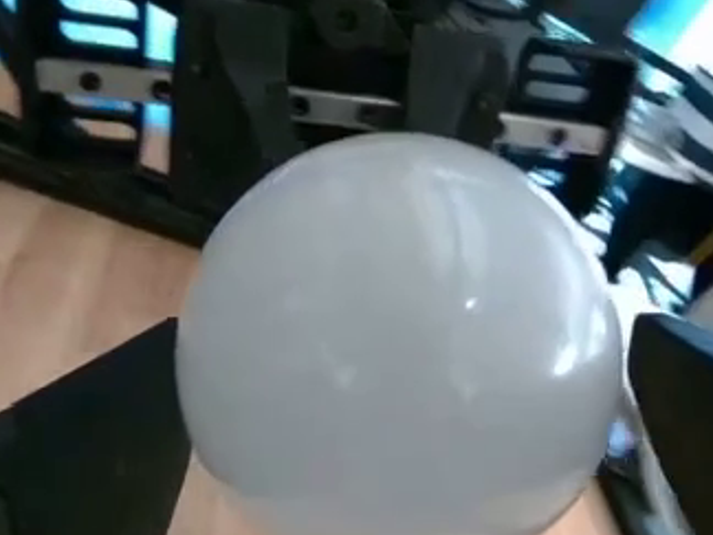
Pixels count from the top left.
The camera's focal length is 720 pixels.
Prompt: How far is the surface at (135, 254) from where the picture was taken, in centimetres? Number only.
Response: 61.6

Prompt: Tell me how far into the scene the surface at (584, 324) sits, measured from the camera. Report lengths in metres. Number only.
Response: 0.091

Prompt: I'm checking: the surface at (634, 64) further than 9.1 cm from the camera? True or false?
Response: true

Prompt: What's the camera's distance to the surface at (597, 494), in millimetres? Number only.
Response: 661

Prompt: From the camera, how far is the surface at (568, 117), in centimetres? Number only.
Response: 22.3

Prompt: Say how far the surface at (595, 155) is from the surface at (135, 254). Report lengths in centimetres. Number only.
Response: 47.8

